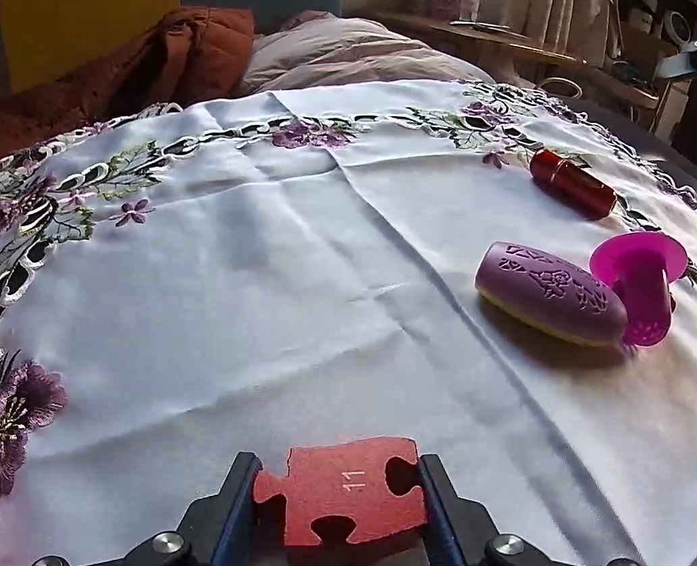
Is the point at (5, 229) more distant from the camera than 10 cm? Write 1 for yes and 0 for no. 1
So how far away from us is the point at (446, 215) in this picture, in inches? It's roughly 9 in from the lens.
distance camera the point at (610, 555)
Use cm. Approximately 9 cm.
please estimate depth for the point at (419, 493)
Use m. It's roughly 0.09 m from the lens.
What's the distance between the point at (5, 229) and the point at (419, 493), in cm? Around 30 cm.
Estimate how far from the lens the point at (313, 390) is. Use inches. 5 in, roughly.
